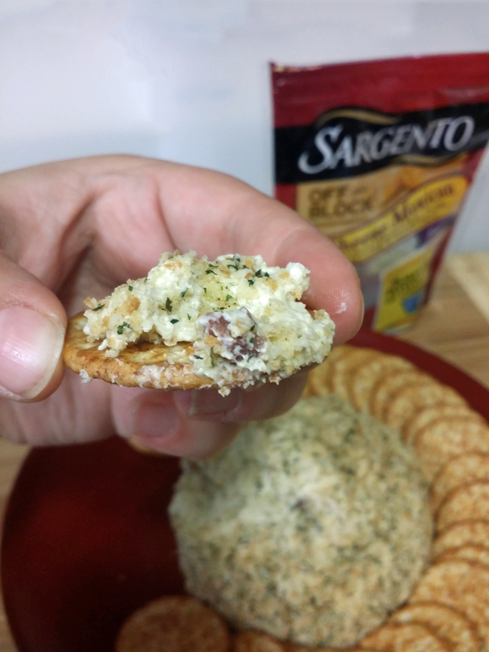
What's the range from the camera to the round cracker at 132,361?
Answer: 14.3 centimeters
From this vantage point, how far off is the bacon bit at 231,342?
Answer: 13.9 centimeters
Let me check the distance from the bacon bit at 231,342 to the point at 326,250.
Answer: 5.8 centimeters
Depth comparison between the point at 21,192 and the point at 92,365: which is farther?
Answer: The point at 21,192
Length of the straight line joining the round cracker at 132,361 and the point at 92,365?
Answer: 0.9 centimeters
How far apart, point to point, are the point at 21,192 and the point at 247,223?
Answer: 6.8 centimeters
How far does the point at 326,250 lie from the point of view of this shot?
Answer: 18.5 centimeters
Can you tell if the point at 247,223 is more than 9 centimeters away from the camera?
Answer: Yes
